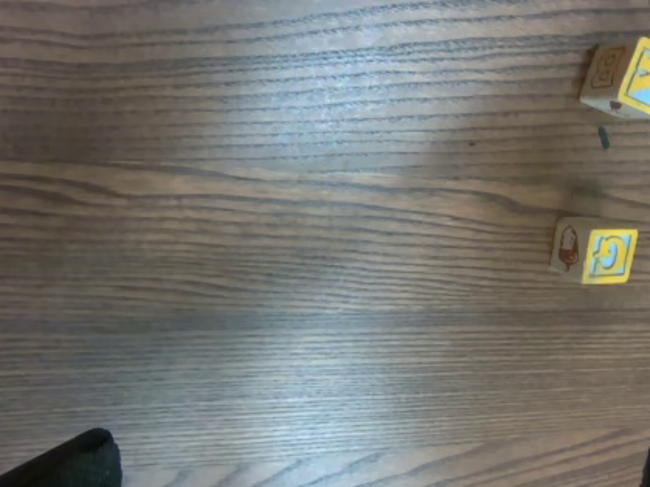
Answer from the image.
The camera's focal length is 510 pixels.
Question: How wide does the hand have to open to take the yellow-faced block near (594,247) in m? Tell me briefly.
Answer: I'd say 0.040m.

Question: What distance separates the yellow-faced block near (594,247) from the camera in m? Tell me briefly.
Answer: About 0.261m.

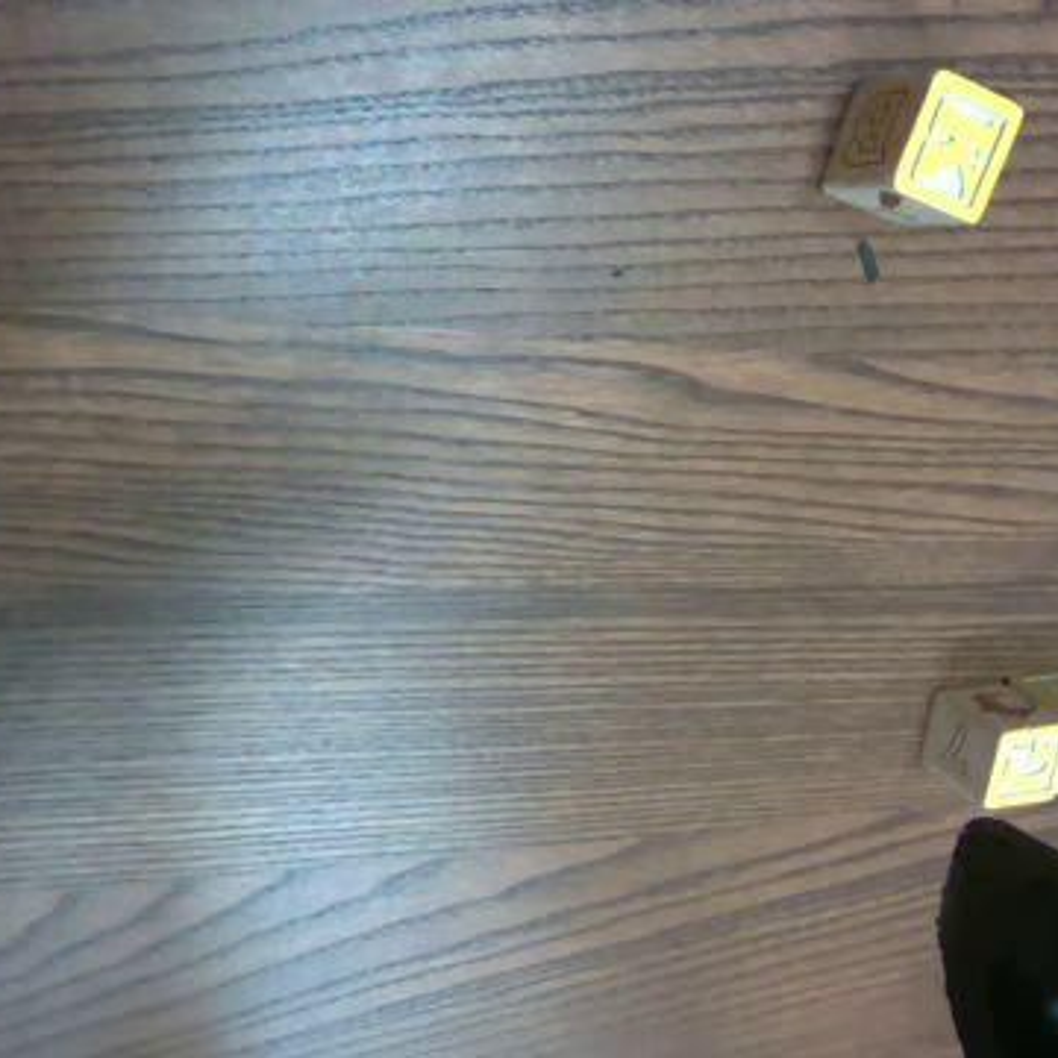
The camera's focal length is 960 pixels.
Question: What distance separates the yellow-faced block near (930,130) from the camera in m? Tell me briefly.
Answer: About 0.234m.

